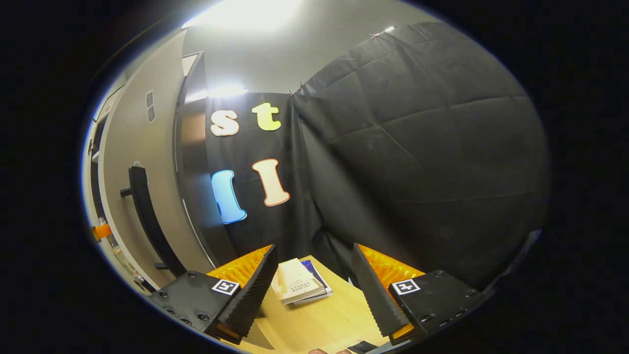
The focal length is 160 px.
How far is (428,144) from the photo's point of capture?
0.43 meters

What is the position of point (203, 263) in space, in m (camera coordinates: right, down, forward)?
(-0.255, 0.214, 0.239)

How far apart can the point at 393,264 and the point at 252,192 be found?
857 millimetres

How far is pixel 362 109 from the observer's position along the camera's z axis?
63.3 centimetres

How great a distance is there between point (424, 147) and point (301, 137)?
874 mm

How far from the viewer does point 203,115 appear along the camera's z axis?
0.47 metres

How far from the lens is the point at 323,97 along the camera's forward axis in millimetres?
866

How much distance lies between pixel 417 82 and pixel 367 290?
0.69 meters

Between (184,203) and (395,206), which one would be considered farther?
(395,206)

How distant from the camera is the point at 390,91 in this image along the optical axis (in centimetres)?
48.6

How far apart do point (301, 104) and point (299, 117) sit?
12.2 cm

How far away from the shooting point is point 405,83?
42.2cm

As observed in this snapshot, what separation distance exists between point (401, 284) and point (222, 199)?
799 mm

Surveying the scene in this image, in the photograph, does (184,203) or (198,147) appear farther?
(198,147)

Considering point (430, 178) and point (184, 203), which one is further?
point (430, 178)

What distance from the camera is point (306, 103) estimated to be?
1046 mm

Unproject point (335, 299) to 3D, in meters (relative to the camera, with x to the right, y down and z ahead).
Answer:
(0.079, 0.524, 0.442)

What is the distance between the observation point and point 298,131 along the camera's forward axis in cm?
114.0

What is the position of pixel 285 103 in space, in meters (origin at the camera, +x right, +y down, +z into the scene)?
(-0.249, -0.741, 1.169)

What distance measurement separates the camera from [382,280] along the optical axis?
3.08 inches

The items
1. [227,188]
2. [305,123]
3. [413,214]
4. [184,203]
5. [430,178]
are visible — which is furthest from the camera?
[305,123]

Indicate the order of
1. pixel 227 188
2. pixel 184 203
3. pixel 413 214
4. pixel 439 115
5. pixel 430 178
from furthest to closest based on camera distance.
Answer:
pixel 227 188 > pixel 413 214 > pixel 430 178 > pixel 439 115 > pixel 184 203

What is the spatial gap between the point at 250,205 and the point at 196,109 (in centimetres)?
62.6
